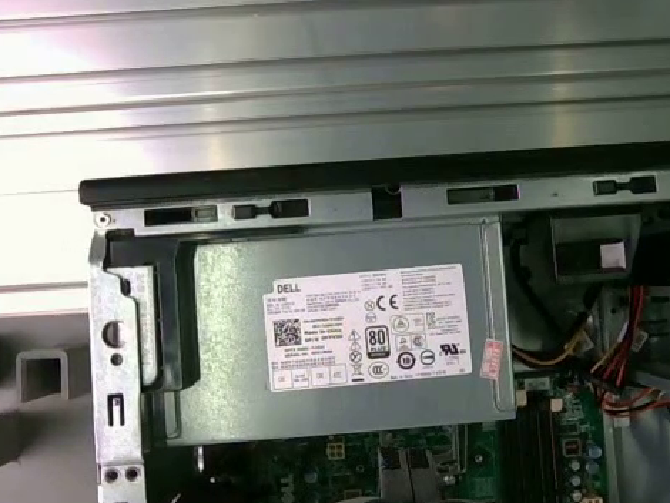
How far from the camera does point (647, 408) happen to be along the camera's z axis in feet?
1.101

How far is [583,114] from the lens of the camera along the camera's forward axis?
37.5cm

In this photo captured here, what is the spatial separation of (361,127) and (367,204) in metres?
0.184

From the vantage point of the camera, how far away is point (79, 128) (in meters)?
0.386

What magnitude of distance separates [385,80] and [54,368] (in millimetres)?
280

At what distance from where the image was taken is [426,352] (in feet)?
0.702

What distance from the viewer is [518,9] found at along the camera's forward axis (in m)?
0.380

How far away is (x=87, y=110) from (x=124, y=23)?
0.210ft

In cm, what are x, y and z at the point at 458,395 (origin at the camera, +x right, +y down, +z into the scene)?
(4.7, 5.5, 21.3)

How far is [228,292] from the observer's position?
0.713ft

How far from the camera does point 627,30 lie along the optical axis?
0.377m

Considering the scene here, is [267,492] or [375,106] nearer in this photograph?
[267,492]

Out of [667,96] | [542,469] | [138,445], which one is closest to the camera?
[138,445]

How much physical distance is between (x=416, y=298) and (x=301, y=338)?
4.7 cm

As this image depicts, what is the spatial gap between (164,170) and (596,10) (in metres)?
0.315

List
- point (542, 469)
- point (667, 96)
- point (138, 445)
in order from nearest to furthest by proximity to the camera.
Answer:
point (138, 445) < point (542, 469) < point (667, 96)

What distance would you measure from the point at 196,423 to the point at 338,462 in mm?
157

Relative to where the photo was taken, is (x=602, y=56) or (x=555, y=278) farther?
(x=602, y=56)

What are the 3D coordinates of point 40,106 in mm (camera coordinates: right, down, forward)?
(-196, -97, 388)

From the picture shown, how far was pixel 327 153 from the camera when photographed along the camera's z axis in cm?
37.9

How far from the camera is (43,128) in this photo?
0.387m

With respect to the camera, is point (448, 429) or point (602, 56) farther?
point (602, 56)

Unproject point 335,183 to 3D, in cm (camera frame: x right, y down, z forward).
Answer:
(0.1, -2.5, 20.8)
